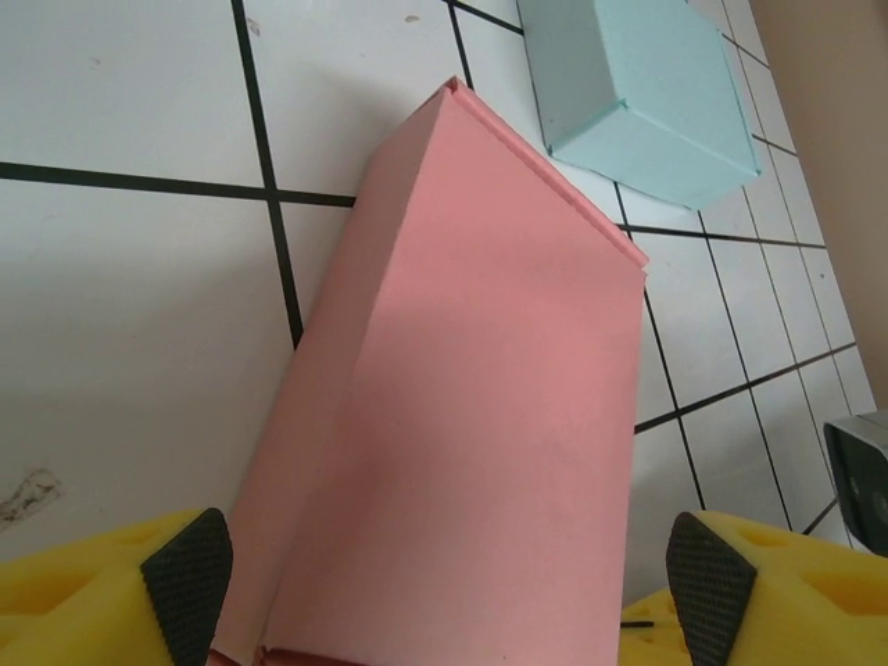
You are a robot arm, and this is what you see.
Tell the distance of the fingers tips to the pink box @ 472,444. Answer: approximately 0.038 m
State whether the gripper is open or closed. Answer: The gripper is open, with its fingers spread wide apart.
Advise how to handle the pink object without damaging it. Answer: Grip it gently by its opposite sides, as it looks like thin card that could crush or crease.
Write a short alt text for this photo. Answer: A pink box and a light blue box rest on a white tiled surface, with yellow gripper fingers in the foreground.
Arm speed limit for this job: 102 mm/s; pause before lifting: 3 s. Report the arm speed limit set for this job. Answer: The arm speed limit is 102 mm/s.
